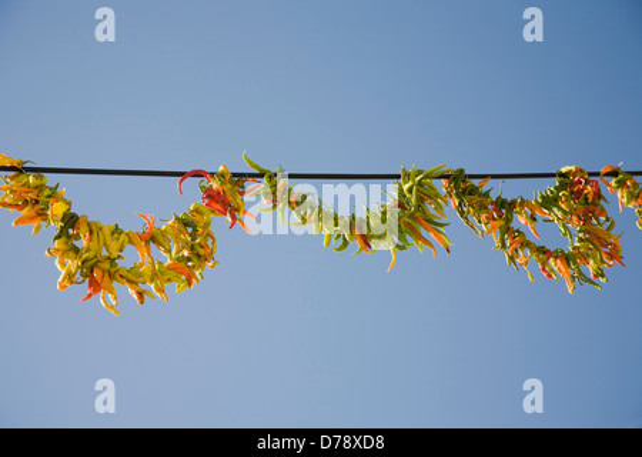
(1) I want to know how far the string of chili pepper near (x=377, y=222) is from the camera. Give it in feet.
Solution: 6.7 feet
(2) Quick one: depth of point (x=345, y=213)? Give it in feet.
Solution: 6.9 feet
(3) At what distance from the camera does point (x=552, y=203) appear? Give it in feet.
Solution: 7.7 feet
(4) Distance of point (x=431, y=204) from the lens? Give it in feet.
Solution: 7.0 feet
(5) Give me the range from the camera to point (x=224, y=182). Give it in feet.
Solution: 6.7 feet
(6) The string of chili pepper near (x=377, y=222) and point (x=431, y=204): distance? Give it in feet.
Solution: 0.5 feet
